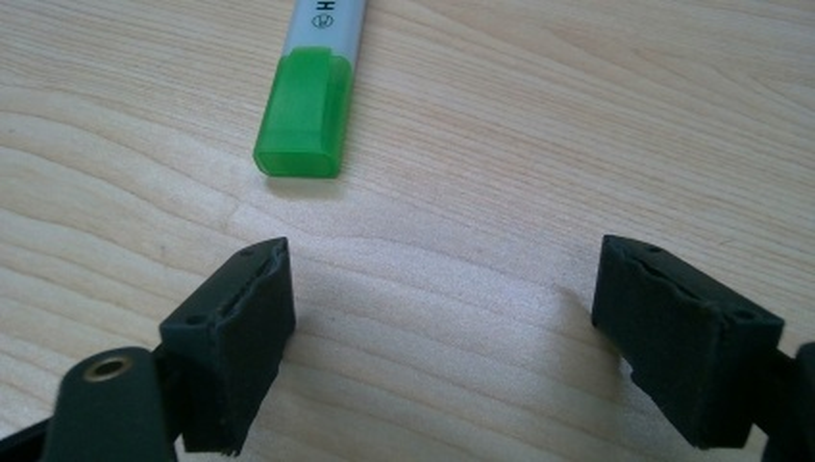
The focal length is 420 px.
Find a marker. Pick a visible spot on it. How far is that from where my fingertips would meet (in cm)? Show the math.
Where the fingertips would meet: pixel (439, 255), depth ≈ 11.2 cm
Marker: pixel (312, 106), depth ≈ 12.2 cm
Ahead = object depth − fingertip depth = 12.2 − 11.2 = 1.0 cm
Right of the fingertips ≈ -3.6 cm
Down from the fingertips ≈ -4.3 cm
Distance = √(ahead² + right² + down²) = √(1.0² + (-3.6)² + (-4.3)²) = 5.7 cm
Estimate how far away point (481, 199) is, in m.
0.125
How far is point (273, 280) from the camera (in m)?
0.078
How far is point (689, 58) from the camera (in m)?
0.156
